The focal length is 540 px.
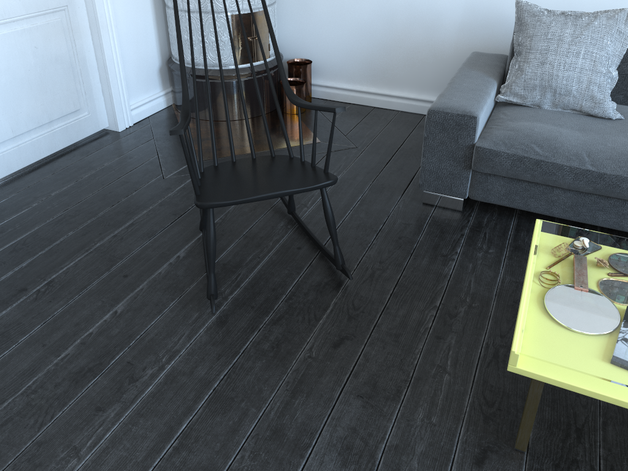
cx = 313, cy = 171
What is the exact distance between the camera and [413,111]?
3581 millimetres

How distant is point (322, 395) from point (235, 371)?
284mm

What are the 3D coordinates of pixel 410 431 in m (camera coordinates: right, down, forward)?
(0.26, 0.71, 1.48)

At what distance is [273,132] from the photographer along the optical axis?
130 inches

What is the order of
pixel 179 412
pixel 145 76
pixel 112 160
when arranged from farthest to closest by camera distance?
pixel 145 76 > pixel 112 160 > pixel 179 412

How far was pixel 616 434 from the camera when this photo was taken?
1468 millimetres

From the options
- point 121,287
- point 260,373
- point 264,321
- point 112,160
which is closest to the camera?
point 260,373

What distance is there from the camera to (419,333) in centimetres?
181

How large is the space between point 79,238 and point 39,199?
47cm

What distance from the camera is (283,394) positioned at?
1.59 metres

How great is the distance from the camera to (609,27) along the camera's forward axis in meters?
2.46

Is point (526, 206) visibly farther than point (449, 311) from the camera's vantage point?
Yes

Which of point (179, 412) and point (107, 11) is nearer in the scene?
point (179, 412)

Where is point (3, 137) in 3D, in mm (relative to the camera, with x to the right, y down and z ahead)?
(-1559, -168, 2715)

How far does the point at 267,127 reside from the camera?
7.41ft

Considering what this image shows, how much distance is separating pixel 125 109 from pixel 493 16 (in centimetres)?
228

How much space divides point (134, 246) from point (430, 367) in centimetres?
129

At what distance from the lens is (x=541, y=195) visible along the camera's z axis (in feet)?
7.46

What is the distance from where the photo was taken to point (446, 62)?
3.37 meters

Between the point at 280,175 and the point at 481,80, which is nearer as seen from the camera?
the point at 280,175

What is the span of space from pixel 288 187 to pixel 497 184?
0.99 m

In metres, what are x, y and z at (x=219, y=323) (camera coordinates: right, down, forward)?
(-0.33, 0.52, 1.85)

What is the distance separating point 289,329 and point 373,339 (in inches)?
11.2
